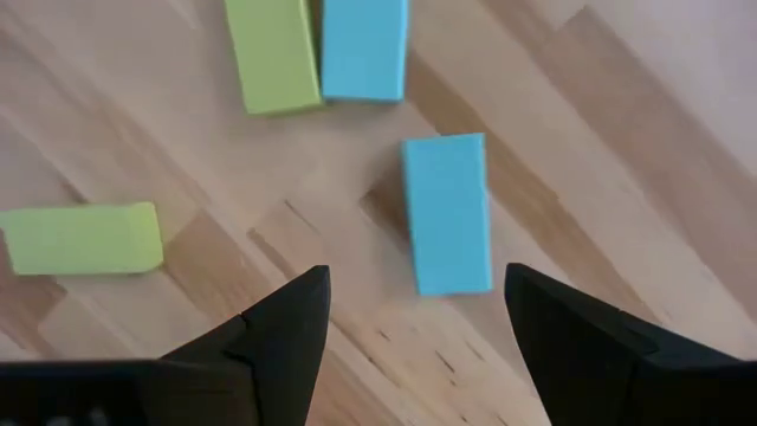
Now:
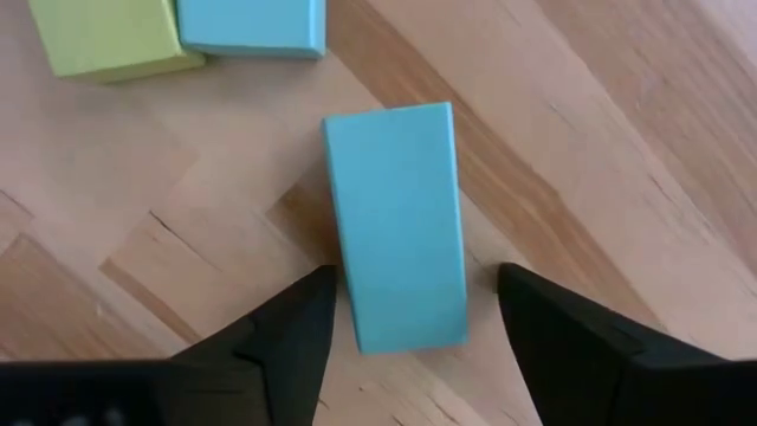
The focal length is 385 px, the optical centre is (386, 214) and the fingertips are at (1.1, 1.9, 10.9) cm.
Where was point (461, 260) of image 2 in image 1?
[486, 235]
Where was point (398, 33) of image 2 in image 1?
[449, 87]
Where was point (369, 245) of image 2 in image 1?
[427, 221]
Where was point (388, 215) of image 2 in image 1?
[441, 203]
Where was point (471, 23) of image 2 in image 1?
[496, 80]
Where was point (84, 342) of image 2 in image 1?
[229, 280]
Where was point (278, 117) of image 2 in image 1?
[370, 140]
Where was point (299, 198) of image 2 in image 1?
[381, 191]
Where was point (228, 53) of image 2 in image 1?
[345, 100]
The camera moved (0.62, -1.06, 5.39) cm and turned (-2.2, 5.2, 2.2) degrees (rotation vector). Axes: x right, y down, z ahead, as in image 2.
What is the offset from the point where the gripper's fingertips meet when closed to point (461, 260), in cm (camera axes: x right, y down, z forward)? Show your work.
In image 1: (486, 235)
Lens distortion: small
Without the rotation = (486, 235) rotated by (2.2, -5.2, -2.2) degrees = (450, 217)
Disparity in y = 217 - 260 = -43 px
Pixels from centre = 217 - 214 = 3 px
Depth = (focal length · move down - pixels from centre · move ahead) / disparity = (385 · (-1.06) - 3 · 5.39) / (-43) = (-408.1 - 16.17) / (-43) = -424.27 / (-43) = 9.9 cm
Right of the camera = (x - centre x) · depth / focal length = (461 - 386) · 9.9 / 385 = 1.9 cm
Down from the camera = (y - centre y) · depth / focal length = (260 - 214) · 9.9 / 385 = 1.2 cm
Offset = (right, down, depth) - fingertips = (1.9, 1.2, 9.9) - (1.1, 1.9, 10.9) = (0.8, -0.7, -1.0) cm
Between the fingers? yes
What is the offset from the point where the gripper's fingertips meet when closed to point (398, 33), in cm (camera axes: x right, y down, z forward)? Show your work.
In image 1: (449, 87)
Lens distortion: small
Without the rotation = (449, 87) rotated by (2.2, -5.2, -2.2) degrees = (409, 70)
Disparity in y = 70 - 33 = 37 px
Pixels from centre = 70 - 214 = -144 px
Depth = (focal length · move down - pixels from centre · move ahead) / disparity = (385 · (-1.06) - (-144) · 5.39) / 37 = (-408.1 - (-776.16)) / 37 = 368.06 / 37 = 9.9 cm
Right of the camera = (x - centre x) · depth / focal length = (398 - 386) · 9.9 / 385 = 0.3 cm
Down from the camera = (y - centre y) · depth / focal length = (33 - 214) · 9.9 / 385 = -4.7 cm
Offset = (right, down, depth) - fingertips = (0.3, -4.7, 9.9) - (1.1, 1.9, 10.9) = (-0.8, -6.6, -1.0) cm
Between the fingers? no
